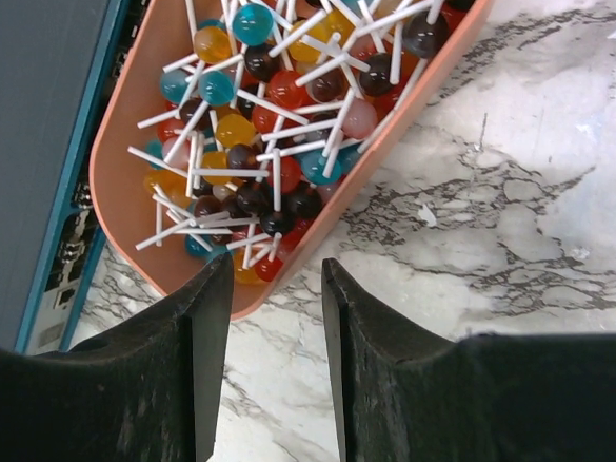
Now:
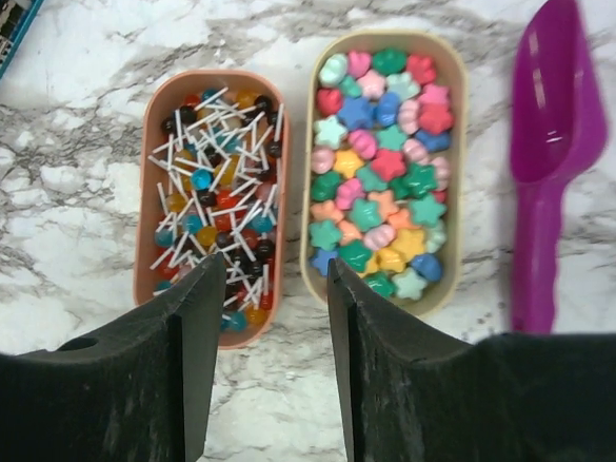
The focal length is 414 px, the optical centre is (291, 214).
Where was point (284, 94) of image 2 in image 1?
out of view
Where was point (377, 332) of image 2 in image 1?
on the gripper
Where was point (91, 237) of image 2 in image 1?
[311, 359]
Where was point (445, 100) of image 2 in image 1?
out of view
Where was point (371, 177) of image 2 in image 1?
out of view
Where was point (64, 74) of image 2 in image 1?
hidden
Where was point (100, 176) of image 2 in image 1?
hidden
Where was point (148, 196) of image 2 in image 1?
hidden
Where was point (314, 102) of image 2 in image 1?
out of view
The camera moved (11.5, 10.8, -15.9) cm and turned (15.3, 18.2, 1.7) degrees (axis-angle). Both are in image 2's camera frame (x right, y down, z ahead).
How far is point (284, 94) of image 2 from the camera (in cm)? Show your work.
Match in image 1: out of view, so can't triangulate
Depth: about 32.0 cm
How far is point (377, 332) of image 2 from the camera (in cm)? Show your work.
Match in image 1: it moves with the camera, so can't triangulate
Depth: about 8.3 cm
